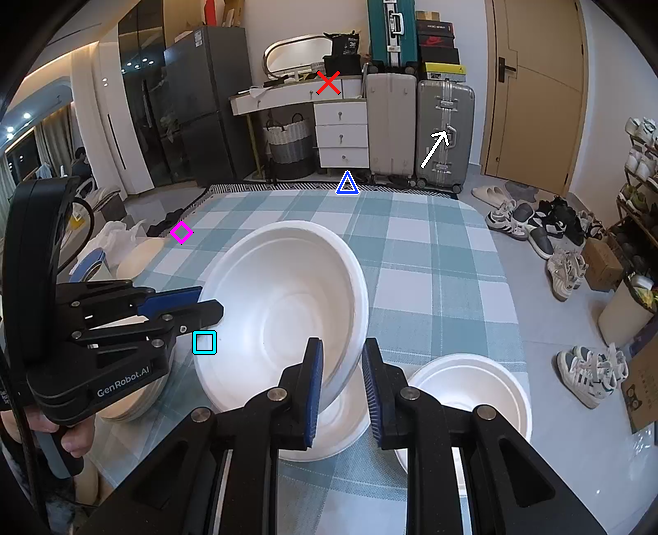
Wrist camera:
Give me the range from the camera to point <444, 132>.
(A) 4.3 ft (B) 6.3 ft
(A) 4.3 ft
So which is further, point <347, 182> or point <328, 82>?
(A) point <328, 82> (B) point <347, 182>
(B) point <347, 182>
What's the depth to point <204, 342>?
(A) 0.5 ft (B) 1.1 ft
(A) 0.5 ft
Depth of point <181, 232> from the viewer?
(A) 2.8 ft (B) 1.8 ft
(B) 1.8 ft
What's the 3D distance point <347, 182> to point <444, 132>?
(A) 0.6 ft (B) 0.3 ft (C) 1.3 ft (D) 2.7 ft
(D) 2.7 ft
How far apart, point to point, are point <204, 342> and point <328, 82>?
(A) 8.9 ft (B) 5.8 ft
(B) 5.8 ft
